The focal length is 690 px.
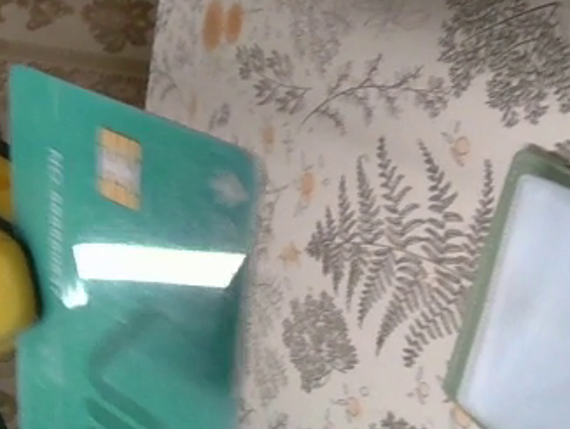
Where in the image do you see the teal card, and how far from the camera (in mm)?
(126, 331), 113 mm

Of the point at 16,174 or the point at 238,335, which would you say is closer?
the point at 238,335

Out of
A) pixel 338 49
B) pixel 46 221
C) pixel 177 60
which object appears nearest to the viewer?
pixel 46 221

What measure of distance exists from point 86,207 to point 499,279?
0.581 feet

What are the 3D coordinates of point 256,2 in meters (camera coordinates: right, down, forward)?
(-0.019, -0.141, 0.451)

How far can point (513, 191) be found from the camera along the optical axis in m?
0.243

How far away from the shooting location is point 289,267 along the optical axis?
0.402 m

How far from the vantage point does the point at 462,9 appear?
0.900 ft

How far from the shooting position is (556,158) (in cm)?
23.2

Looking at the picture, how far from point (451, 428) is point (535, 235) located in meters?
0.094

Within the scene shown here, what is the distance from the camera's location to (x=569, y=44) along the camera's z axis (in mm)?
226

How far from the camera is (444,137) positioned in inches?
11.17

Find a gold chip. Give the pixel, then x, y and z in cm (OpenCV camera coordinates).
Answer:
(118, 167), at (-2.4, -0.7, 10.3)

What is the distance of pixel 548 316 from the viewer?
0.226 meters

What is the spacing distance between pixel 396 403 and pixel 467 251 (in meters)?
0.084

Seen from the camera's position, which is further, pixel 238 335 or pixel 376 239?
pixel 376 239

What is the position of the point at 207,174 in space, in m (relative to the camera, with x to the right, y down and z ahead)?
(-0.010, -0.005, 0.092)

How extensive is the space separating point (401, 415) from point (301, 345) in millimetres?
92

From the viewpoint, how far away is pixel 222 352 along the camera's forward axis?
0.100m
